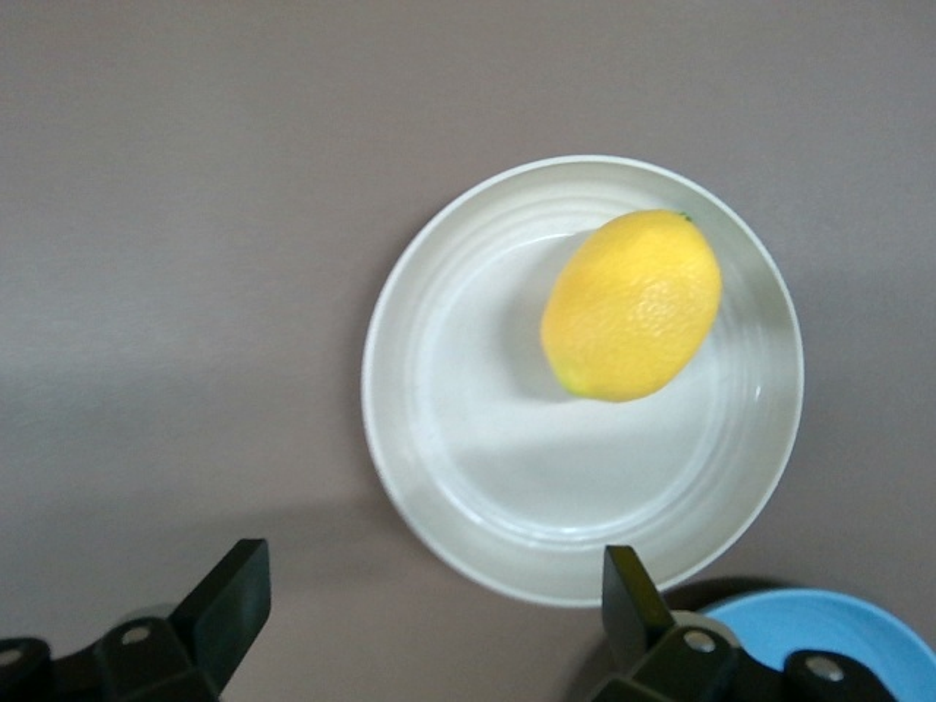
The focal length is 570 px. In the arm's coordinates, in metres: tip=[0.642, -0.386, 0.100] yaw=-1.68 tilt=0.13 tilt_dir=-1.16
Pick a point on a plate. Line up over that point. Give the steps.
Plate: at (515, 476)
Going straight down, the gripper lands at: (427, 497)
Offset right in the picture ≈ 0.041 m
Offset up in the picture ≈ 0.005 m
Picture right, in the arm's axes = (cos(yaw), sin(yaw)) = (cos(-1.68), sin(-1.68)) = (-0.109, -0.994)
Picture up, in the arm's axes = (-sin(yaw), cos(yaw)) = (0.994, -0.109)
Move = offset right × picture right + offset up × picture up = 0.041 × (-0.109, -0.994) + 0.005 × (0.994, -0.109) = (0.001, -0.041) m
Target = tip + move = (0.642, -0.386) + (0.001, -0.041) = (0.643, -0.427) m
Distance to move = √(0.001² + (-0.041)²) = 0.041 m
Lined up already (within 0.02 m)? 0.041 ≥ 0.02, so no
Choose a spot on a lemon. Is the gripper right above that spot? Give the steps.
Lemon: at (632, 307)
Going straight down, the gripper lands at: (427, 497)
Offset right in the picture ≈ 0.073 m
Offset up in the picture ≈ 0.078 m
Picture right, in the arm's axes = (cos(yaw), sin(yaw)) = (cos(-1.68), sin(-1.68)) = (-0.109, -0.994)
Picture up, in the arm's axes = (-sin(yaw), cos(yaw)) = (0.994, -0.109)
Move = offset right × picture right + offset up × picture up = 0.073 × (-0.109, -0.994) + 0.078 × (0.994, -0.109) = (0.070, -0.081) m
Target = tip + move = (0.642, -0.386) + (0.070, -0.081) = (0.712, -0.467) m
Distance to move = √(0.070² + (-0.081)²) = 0.107 m
Lined up (within 0.02 m)? 0.107 ≥ 0.02, so no
